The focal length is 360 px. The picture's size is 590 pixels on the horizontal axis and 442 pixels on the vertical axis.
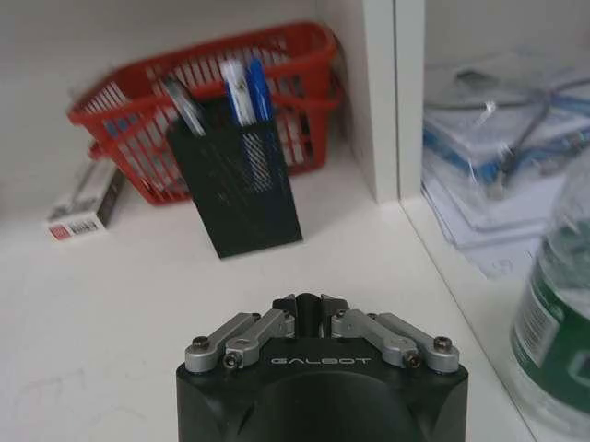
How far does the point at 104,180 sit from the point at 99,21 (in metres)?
0.185

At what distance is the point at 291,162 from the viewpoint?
1.194ft

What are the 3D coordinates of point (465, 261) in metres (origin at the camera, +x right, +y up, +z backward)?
(0.120, -0.026, -0.247)

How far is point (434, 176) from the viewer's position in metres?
0.306

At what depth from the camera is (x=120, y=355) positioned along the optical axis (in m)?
0.246

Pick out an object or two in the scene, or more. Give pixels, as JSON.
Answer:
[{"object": "black mesh pen holder", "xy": [238, 180]}, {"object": "clear bottle", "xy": [559, 304]}]

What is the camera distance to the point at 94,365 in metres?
0.244

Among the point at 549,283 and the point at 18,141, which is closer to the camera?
the point at 549,283

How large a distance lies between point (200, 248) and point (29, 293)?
15.9 cm

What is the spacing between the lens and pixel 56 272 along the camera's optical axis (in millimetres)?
334

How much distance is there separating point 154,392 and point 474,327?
196 mm

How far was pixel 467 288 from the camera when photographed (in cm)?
23.0

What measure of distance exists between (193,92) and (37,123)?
0.325 metres

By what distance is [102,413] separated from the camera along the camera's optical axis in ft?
0.708

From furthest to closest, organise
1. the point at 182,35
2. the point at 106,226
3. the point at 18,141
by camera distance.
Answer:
1. the point at 18,141
2. the point at 182,35
3. the point at 106,226

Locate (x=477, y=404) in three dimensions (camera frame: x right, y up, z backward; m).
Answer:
(0.094, -0.091, -0.179)

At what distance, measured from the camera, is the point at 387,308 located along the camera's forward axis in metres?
0.233

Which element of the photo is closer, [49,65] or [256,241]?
[256,241]
